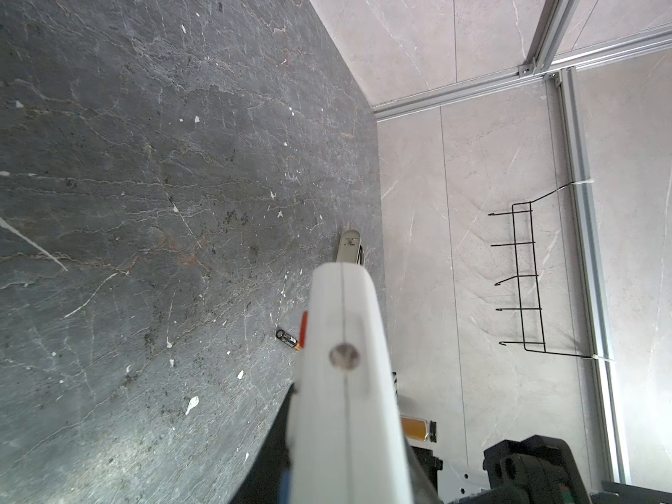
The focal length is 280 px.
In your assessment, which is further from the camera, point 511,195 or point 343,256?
point 511,195

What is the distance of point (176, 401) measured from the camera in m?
0.213

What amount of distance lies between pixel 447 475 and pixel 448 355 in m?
0.362

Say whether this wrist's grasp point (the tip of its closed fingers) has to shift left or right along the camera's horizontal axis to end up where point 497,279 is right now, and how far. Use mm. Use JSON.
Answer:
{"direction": "right", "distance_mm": 420}

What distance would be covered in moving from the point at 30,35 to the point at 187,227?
128 mm

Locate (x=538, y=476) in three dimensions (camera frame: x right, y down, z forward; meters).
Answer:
(0.092, 0.095, 0.133)

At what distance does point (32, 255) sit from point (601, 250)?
919 mm

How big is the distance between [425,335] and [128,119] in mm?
792

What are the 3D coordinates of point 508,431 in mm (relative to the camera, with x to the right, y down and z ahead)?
(429, 415, 717)

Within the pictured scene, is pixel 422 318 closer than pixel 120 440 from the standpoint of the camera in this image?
No

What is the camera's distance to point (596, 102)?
65.8cm

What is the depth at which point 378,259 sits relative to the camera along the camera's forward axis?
74.0 cm

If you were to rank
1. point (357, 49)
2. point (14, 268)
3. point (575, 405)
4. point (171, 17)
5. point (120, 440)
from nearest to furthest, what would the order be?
point (14, 268) → point (120, 440) → point (171, 17) → point (357, 49) → point (575, 405)

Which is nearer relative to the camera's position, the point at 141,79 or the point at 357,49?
the point at 141,79

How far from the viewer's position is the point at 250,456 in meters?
0.280

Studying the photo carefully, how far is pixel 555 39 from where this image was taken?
575 millimetres

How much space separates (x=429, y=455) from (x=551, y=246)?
54.1cm

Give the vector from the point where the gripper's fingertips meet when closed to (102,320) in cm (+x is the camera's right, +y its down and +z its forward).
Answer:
(-13.9, -0.8, 7.5)

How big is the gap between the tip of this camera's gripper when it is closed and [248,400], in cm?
22.1

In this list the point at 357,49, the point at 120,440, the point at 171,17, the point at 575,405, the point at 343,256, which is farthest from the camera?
the point at 575,405

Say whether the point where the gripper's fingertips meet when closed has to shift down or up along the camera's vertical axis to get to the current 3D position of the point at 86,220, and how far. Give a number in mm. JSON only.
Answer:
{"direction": "up", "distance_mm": 64}

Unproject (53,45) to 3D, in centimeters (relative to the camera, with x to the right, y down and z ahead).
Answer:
(-15.7, -10.7, 15.2)

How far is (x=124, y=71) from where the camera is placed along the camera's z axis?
0.185m

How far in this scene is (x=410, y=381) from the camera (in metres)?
0.819

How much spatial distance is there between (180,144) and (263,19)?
8.59 inches

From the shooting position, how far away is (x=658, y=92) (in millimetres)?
614

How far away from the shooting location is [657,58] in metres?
0.615
